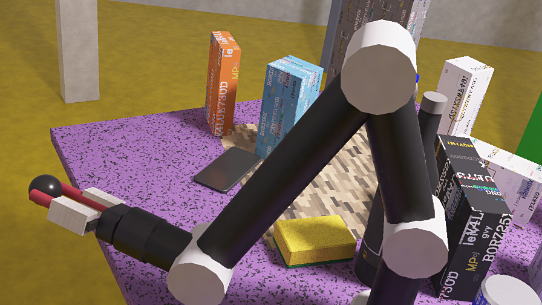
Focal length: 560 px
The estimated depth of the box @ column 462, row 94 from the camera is 1102 mm.
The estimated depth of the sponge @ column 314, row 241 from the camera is 842 mm.
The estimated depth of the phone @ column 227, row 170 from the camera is 1024 mm.
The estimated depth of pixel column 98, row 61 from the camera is 2707 mm.
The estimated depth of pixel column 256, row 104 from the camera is 1285 mm.
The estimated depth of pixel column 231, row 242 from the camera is 651 mm.
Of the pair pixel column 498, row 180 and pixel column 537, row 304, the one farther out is pixel column 498, row 180.
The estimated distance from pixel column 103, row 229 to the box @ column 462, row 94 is 739 mm.
